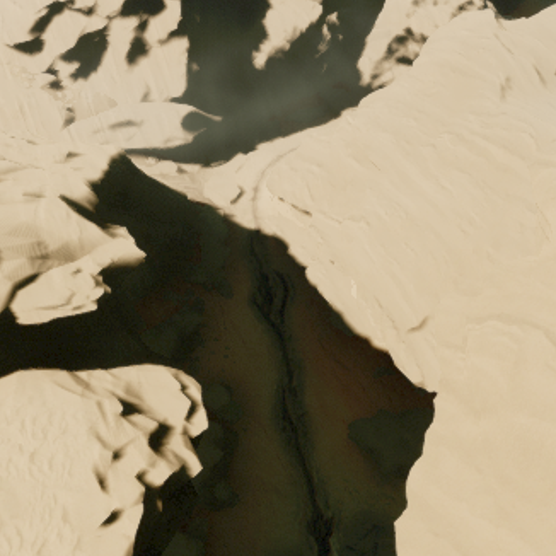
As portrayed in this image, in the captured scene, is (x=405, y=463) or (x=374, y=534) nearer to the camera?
(x=374, y=534)

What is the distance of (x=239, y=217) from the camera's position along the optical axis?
46.6 metres

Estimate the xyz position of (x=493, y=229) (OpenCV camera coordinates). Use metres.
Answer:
(12.70, -2.90, 30.63)

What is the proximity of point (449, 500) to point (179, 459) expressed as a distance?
7.71 m

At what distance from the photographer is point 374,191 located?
34862mm

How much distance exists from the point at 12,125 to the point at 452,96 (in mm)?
39421

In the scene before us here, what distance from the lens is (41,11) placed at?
166ft

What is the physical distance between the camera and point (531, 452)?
1045 centimetres

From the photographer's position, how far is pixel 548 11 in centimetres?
4079

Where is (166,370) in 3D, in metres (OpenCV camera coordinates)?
(-3.78, 3.15, 19.97)

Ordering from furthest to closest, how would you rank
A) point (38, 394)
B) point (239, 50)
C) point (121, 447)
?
point (239, 50), point (38, 394), point (121, 447)

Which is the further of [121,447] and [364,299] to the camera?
[364,299]

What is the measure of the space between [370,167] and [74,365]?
80.7 feet

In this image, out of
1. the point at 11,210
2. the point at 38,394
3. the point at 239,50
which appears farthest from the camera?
the point at 239,50

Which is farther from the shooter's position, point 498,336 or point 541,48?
point 541,48

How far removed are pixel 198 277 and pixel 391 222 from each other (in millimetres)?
14362

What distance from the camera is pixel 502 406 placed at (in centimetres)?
1125

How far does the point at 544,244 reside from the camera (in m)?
12.9

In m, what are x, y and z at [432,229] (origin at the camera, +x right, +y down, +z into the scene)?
(9.42, -3.01, 32.03)

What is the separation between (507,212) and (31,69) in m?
45.4

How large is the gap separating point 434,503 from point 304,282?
2984cm

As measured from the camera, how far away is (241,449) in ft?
110

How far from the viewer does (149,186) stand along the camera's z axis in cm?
3640
